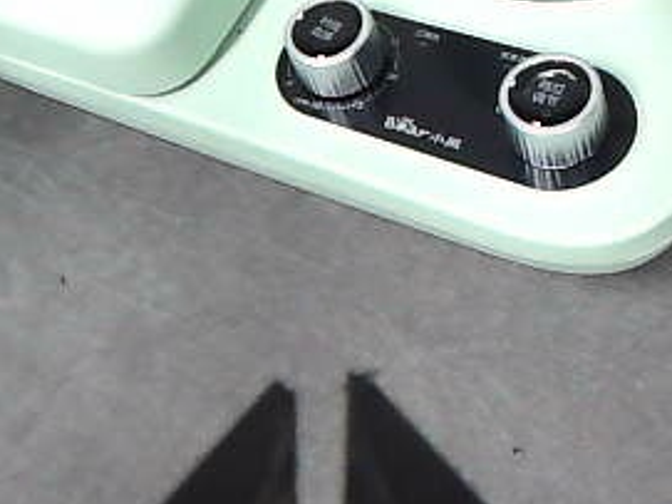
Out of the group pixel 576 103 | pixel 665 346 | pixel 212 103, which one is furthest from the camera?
pixel 212 103

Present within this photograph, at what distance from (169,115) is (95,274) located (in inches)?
3.15

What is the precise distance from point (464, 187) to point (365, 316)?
0.073 meters

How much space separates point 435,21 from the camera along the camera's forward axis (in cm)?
40.9

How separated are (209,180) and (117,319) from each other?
2.73 inches

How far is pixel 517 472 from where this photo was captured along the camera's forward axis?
1.247ft

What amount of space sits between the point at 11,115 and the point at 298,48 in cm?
18.7

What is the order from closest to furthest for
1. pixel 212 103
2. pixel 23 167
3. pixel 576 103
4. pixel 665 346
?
pixel 576 103 < pixel 665 346 < pixel 212 103 < pixel 23 167

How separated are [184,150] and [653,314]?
20.8 centimetres

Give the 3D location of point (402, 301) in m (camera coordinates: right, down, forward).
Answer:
(0.025, 0.018, 0.420)

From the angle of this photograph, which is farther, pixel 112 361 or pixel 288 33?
pixel 112 361

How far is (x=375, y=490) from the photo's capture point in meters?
0.098

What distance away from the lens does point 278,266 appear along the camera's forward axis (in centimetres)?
44.2

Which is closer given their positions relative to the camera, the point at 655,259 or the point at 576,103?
the point at 576,103

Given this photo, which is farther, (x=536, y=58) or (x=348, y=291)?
(x=348, y=291)

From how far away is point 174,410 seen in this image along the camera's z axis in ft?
1.393

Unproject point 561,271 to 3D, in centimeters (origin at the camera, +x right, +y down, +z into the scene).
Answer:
(8.2, 0.7, 40.8)

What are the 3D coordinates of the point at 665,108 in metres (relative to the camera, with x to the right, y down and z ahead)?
(0.108, -0.047, 0.365)

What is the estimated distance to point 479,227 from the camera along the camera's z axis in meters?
0.371

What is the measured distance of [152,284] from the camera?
1.489 ft

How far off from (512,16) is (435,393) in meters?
0.138

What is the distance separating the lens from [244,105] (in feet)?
1.363

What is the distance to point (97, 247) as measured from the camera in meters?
0.470
